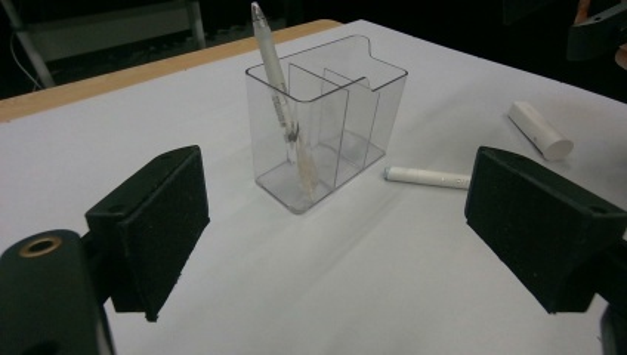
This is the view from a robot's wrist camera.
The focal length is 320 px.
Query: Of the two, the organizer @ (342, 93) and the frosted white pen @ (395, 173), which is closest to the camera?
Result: the organizer
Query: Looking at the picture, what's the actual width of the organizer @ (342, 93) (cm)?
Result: 13.2 centimetres
